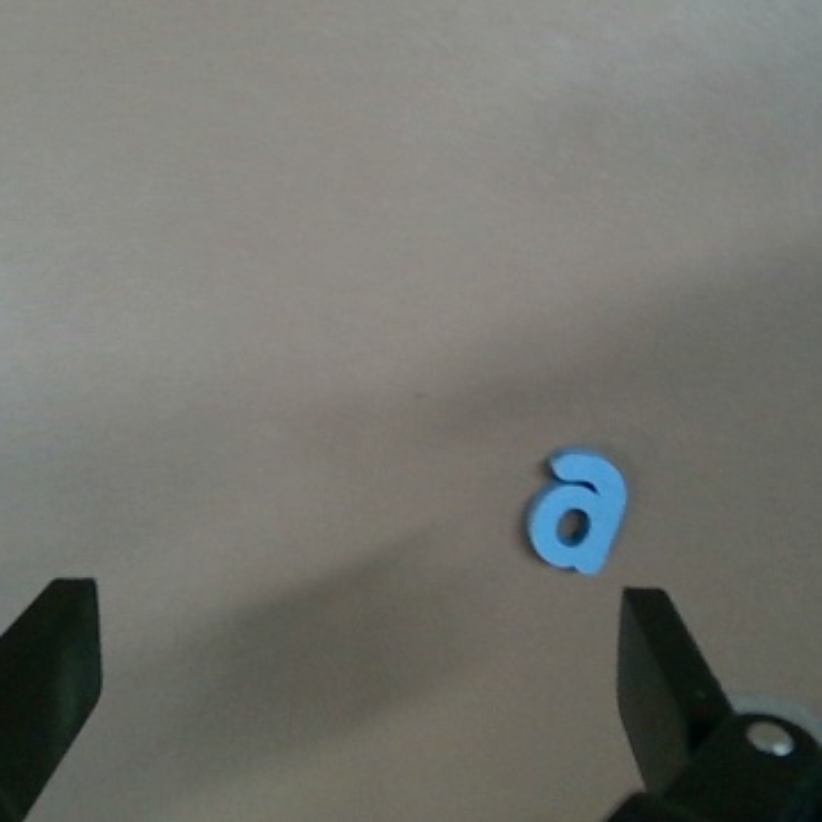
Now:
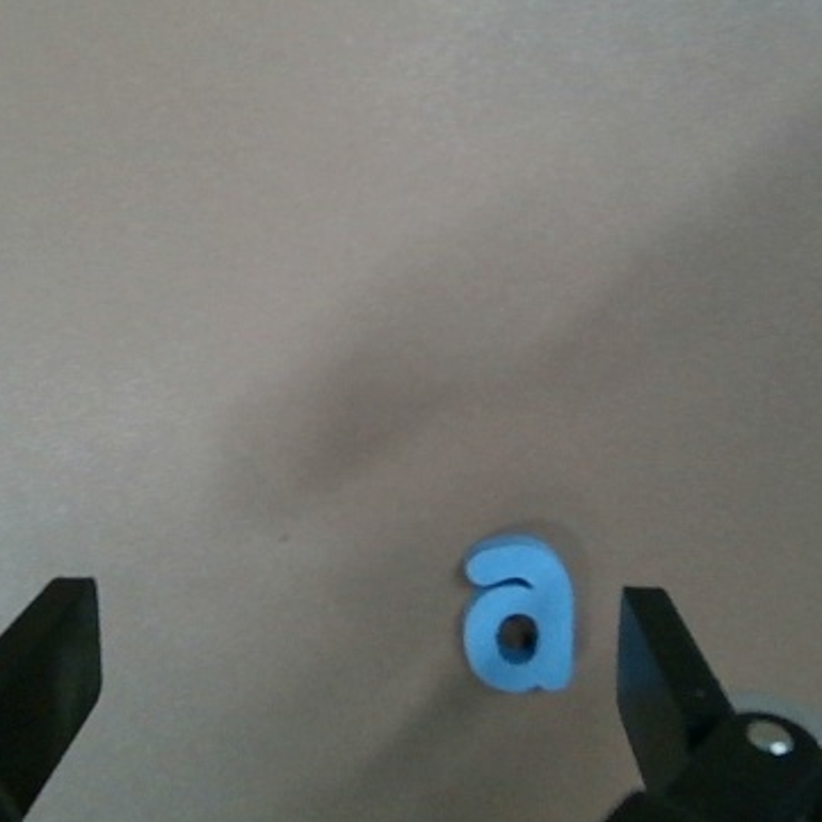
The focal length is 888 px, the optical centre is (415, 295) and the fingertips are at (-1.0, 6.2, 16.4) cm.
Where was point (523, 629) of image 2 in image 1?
[578, 522]
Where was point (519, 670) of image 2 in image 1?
[568, 551]
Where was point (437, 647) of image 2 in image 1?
[505, 518]
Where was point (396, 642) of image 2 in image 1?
[476, 504]
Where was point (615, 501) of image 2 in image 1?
[674, 451]
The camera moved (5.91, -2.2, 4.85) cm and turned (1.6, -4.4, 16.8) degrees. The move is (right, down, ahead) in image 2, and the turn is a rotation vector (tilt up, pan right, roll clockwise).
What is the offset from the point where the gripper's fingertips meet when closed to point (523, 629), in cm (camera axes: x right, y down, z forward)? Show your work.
Match in image 1: (578, 522)
Lens distortion: small
Corrected for the turn = (578, 522) rotated by (-1.6, 4.4, -16.8) degrees = (715, 484)
Shift in x = 715 − 523 = 192 px
Pixels from centre = 715 − 415 = 300 px
Depth = (focal length × move right − pixels from centre × move ahead) / shift = (888 × 5.91 − 300 × 4.85) / 192 = (5248.08 − 1455) / 192 = 3793.08 / 192 = 19.8 cm
Right of the camera = (x − centre x) × depth / focal length = (523 − 415) × 19.8 / 888 = 2.4 cm
Down from the camera = (y − centre y) × depth / focal length = (629 − 295) × 19.8 / 888 = 7.4 cm
Offset = (right, down, depth) − fingertips = (2.4, 7.4, 19.8) − (-1.0, 6.2, 16.4) = (3.4, 1.2, 3.4) cm
If I closed now, would that point be between the fingertips? no
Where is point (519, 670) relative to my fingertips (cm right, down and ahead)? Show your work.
Match in image 1: (568, 551)
Lens distortion: small
Corrected for the turn = (568, 551) rotated by (-1.6, 4.4, -16.8) degrees = (713, 516)
Shift in x = 713 − 519 = 194 px
Pixels from centre = 713 − 415 = 298 px
Depth = (focal length × move right − pixels from centre × move ahead) / shift = (888 × 5.91 − 298 × 4.85) / 194 = (5248.08 − 1445.3) / 194 = 3802.78 / 194 = 19.6 cm
Right of the camera = (x − centre x) × depth / focal length = (519 − 415) × 19.6 / 888 = 2.3 cm
Down from the camera = (y − centre y) × depth / focal length = (670 − 295) × 19.6 / 888 = 8.3 cm
Offset = (right, down, depth) − fingertips = (2.3, 8.3, 19.6) − (-1.0, 6.2, 16.4) = (3.3, 2.1, 3.2) cm
If I closed now, would that point be between the fingertips? no
